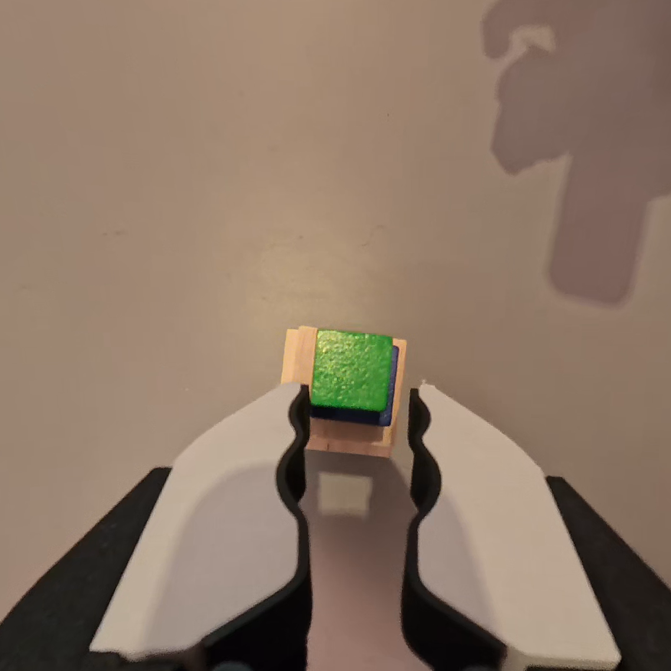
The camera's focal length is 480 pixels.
the surface at (170,647) vs the surface at (328,247) farther: the surface at (328,247)
camera-to-surface at (447,187) distance: 28 cm
closer to viewer the surface at (396,141) vs the surface at (442,660): the surface at (442,660)
